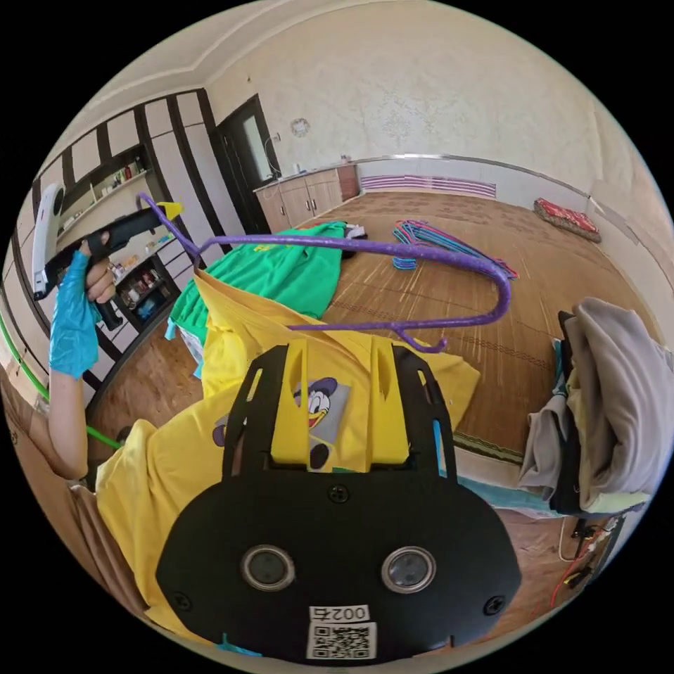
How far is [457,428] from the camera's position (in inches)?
10.84

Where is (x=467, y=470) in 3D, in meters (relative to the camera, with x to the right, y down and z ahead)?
(0.207, 0.210, 0.226)

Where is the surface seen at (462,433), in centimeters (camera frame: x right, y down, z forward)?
(21.2, 16.1, 26.7)

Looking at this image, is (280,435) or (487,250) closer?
(280,435)

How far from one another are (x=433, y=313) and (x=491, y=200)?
7.494ft

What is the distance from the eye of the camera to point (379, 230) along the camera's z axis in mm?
1005

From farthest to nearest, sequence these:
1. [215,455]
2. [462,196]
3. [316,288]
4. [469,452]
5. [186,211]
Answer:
[186,211] → [462,196] → [316,288] → [215,455] → [469,452]

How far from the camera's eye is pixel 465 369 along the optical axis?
322 mm

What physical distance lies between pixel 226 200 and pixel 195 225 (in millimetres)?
845

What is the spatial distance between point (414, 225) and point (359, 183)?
204.3 centimetres

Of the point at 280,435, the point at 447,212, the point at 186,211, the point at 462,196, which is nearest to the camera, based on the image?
the point at 280,435

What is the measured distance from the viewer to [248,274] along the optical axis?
773mm

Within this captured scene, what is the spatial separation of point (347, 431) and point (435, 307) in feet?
1.280

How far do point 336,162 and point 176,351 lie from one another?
318.6 centimetres

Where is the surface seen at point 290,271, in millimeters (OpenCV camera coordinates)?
(-163, -233, 663)

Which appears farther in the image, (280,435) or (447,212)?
(447,212)

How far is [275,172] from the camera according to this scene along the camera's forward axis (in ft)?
8.422

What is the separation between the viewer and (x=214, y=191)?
8.980 feet

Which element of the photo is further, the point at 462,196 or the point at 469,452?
the point at 462,196

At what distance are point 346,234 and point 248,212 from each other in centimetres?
394.9

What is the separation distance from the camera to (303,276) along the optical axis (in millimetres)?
653

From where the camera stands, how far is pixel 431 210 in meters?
1.235

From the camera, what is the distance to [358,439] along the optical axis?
0.975 ft
